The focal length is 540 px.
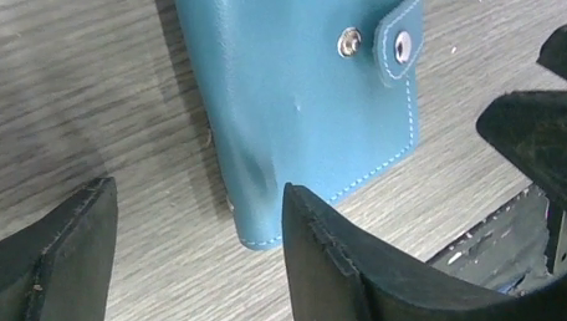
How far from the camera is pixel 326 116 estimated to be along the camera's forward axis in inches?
6.45

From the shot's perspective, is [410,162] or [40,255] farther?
[410,162]

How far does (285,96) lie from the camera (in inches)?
5.94

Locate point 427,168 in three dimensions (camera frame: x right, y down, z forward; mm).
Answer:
(63, 3, 253)

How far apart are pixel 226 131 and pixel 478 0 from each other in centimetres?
14.0

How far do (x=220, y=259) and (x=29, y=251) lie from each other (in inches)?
4.05

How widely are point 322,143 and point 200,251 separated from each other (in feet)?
0.179

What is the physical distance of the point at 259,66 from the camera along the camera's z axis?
14.1 cm

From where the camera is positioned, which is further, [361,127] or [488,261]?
[488,261]

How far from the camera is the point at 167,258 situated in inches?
6.72

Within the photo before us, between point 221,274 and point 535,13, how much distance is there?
0.631 ft

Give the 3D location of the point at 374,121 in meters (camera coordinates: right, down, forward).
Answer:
(0.029, -0.013, 0.178)

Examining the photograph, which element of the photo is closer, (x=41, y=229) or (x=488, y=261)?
(x=41, y=229)

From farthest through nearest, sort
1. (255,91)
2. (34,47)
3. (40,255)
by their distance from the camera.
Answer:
1. (255,91)
2. (34,47)
3. (40,255)

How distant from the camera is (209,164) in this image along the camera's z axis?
0.554 ft

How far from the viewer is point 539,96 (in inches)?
5.38

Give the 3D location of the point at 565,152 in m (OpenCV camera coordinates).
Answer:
(0.065, -0.002, 0.137)

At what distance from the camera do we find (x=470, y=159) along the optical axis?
274 mm

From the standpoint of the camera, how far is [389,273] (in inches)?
3.43

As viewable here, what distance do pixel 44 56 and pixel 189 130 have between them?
50 mm

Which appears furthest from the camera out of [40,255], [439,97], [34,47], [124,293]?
[439,97]

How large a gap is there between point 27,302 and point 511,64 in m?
0.251

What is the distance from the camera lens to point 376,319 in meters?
0.070
